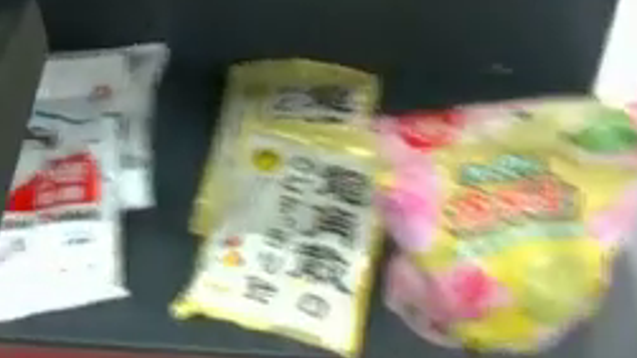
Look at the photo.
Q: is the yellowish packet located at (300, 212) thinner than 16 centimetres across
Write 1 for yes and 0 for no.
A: 1
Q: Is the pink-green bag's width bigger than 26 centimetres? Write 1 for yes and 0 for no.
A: 0
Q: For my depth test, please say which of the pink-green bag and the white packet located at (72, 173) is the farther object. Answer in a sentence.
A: Of the pink-green bag and the white packet located at (72, 173), the one with the larger depth is the white packet.
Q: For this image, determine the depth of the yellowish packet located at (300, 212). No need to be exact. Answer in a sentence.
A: The camera is separated from the yellowish packet located at (300, 212) by 65 centimetres.
